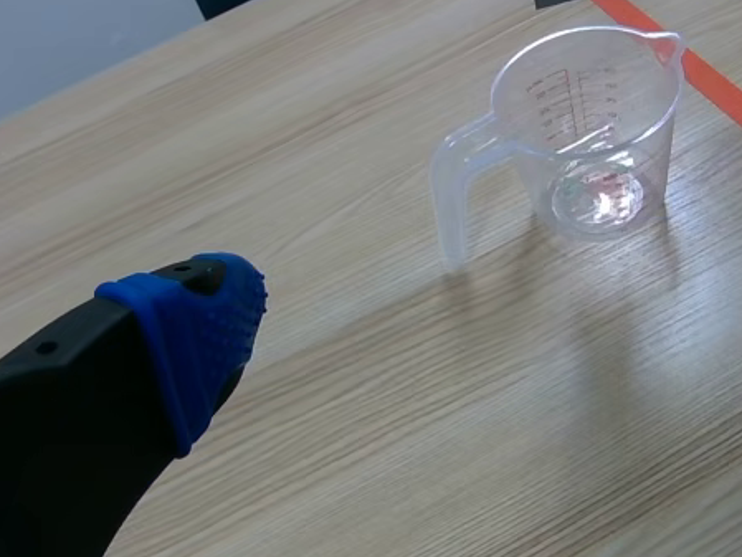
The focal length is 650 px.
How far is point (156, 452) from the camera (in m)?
0.087
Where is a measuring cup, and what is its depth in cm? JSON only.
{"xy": [584, 103], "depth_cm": 36.5}
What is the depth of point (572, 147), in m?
0.389
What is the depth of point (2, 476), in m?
0.063
